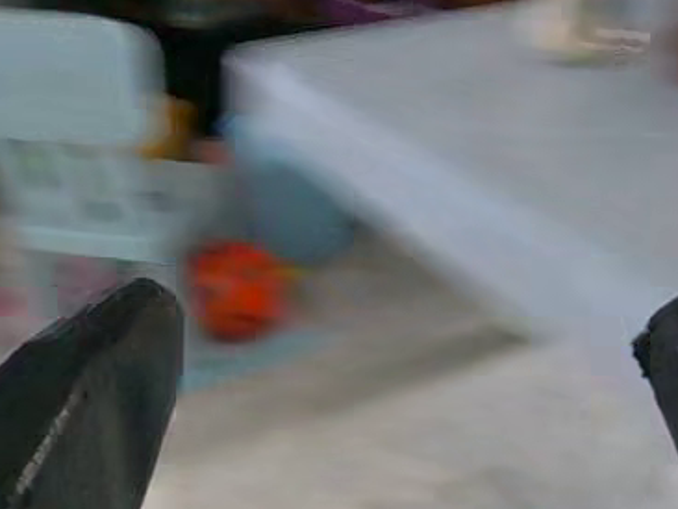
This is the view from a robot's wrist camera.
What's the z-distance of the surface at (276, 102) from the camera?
It's about 476 millimetres away.
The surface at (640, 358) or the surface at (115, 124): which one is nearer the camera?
The surface at (640, 358) is closer to the camera.
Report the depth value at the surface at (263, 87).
The depth is 485 millimetres.
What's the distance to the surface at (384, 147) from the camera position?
Roughly 379 millimetres.
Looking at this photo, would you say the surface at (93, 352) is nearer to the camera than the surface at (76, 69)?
Yep
